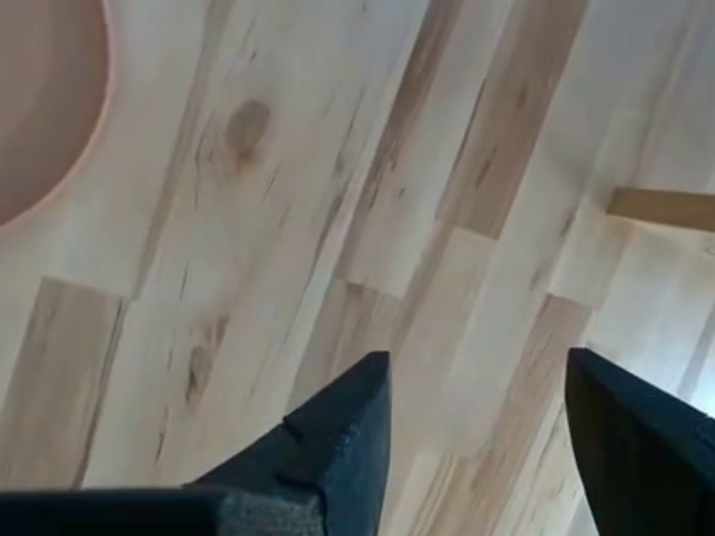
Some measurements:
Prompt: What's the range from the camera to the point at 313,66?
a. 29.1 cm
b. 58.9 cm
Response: a.

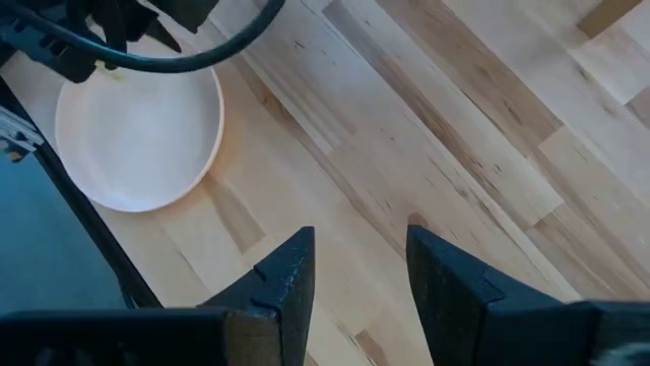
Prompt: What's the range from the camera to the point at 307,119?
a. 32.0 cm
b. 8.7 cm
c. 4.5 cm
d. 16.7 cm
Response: a.

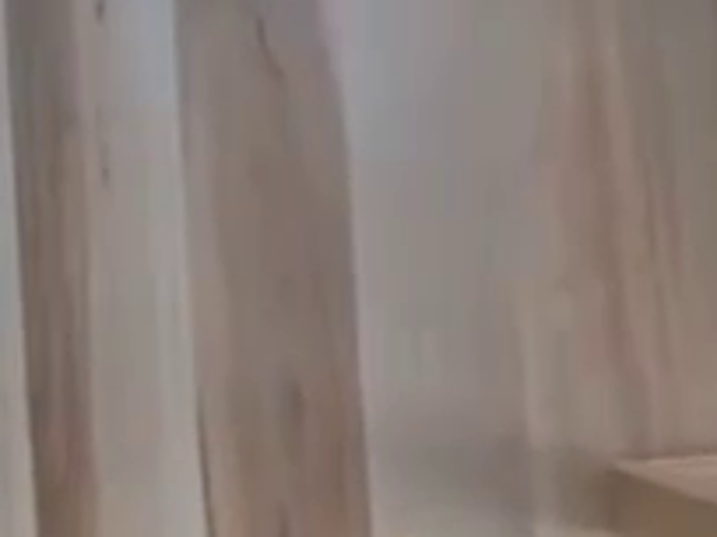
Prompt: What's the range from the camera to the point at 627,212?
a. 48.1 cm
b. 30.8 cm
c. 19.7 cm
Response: b.

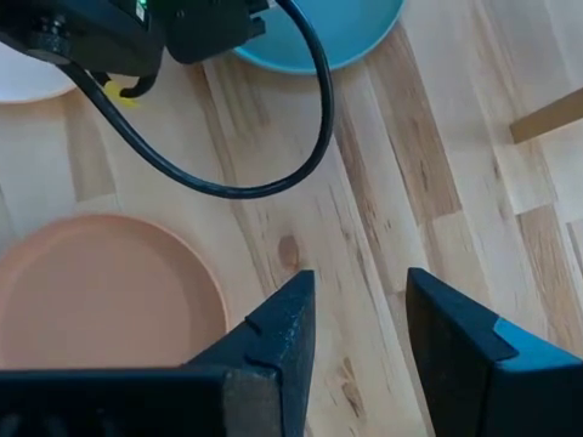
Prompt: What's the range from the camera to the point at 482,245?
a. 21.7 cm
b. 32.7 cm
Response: b.

